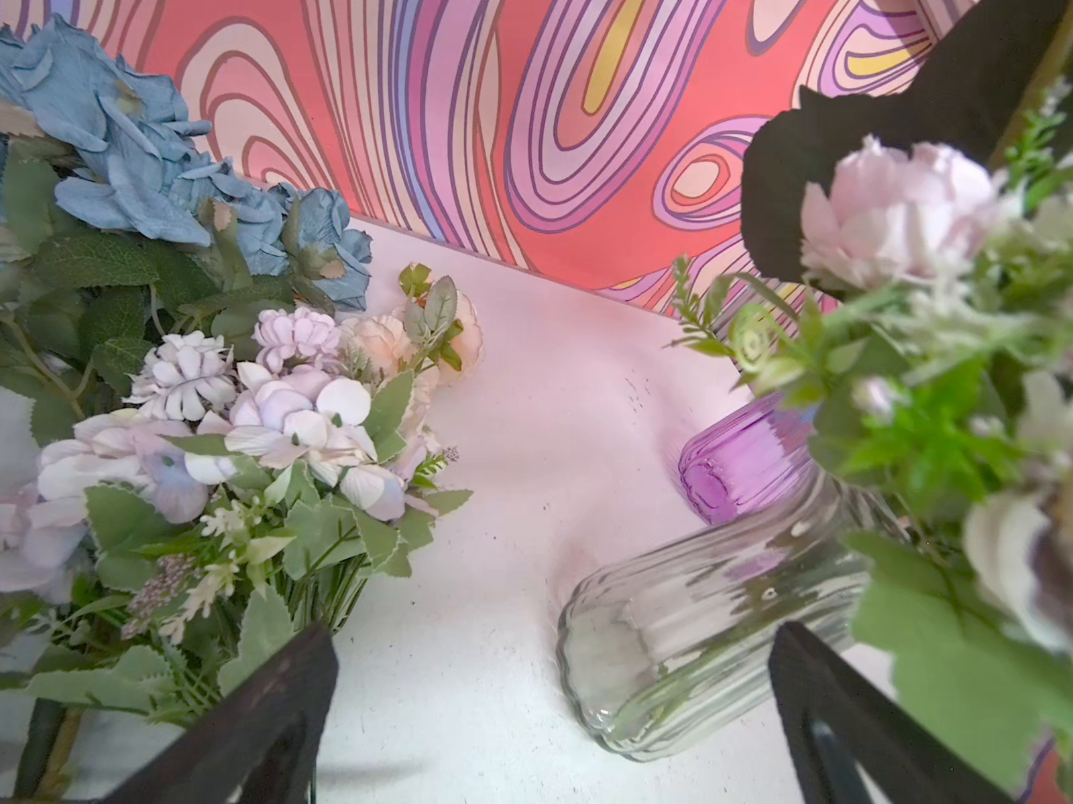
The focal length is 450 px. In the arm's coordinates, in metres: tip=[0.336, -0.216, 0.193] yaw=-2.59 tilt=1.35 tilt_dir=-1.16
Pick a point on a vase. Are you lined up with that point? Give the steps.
Vase: at (743, 461)
Going straight down, the gripper lands at: (324, 801)
Offset right in the picture ≈ 0.283 m
Offset up in the picture ≈ 0.246 m
Picture right, in the arm's axes = (cos(yaw), sin(yaw)) = (cos(-2.59), sin(-2.59)) = (-0.852, -0.524)
Picture up, in the arm's axes = (-sin(yaw), cos(yaw)) = (0.524, -0.852)
Move = offset right · picture right + offset up · picture up = 0.283 · (-0.852, -0.524) + 0.246 · (0.524, -0.852) = (-0.112, -0.358) m
Target = tip + move = (0.336, -0.216) + (-0.112, -0.358) = (0.224, -0.574) m
Length of the move = √((-0.112)² + (-0.358)²) = 0.375 m
Lined up (within 0.02 m)? 0.375 ≥ 0.02, so no
